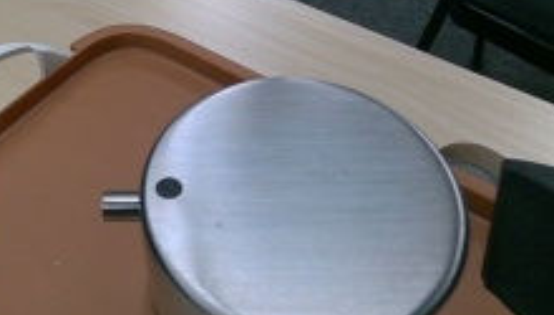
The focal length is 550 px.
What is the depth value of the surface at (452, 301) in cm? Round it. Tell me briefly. The z-distance from the camera to the surface at (452, 301) is 20 cm.
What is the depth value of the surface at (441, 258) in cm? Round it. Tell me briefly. The z-distance from the camera to the surface at (441, 258) is 8 cm.
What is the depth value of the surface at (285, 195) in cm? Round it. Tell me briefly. The z-distance from the camera to the surface at (285, 195) is 9 cm.
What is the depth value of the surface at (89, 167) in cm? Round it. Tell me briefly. The z-distance from the camera to the surface at (89, 167) is 21 cm.
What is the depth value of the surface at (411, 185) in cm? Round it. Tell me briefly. The z-distance from the camera to the surface at (411, 185) is 9 cm.
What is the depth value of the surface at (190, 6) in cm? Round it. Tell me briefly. The z-distance from the camera to the surface at (190, 6) is 43 cm.
